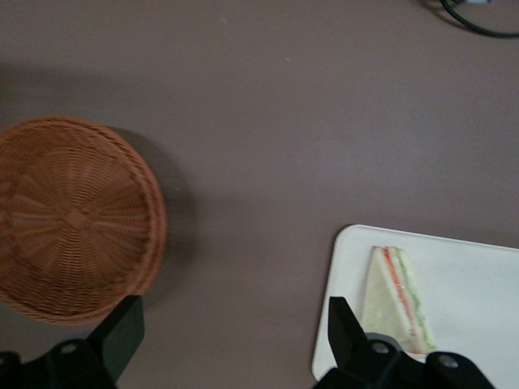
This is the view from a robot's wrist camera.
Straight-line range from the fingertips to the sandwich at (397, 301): 15.6 in.
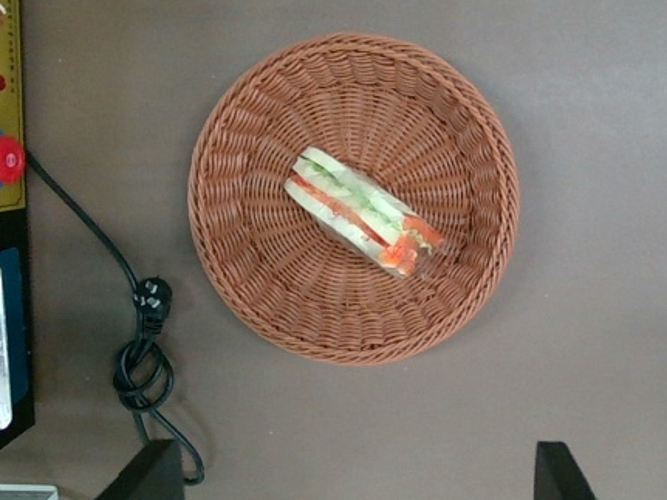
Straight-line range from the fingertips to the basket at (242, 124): 17.2 in.
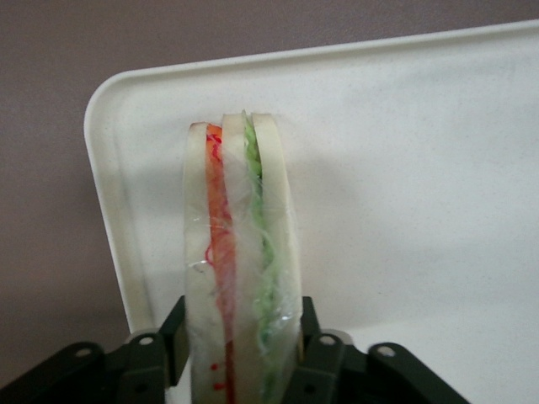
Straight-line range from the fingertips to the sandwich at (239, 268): 1.9 in.
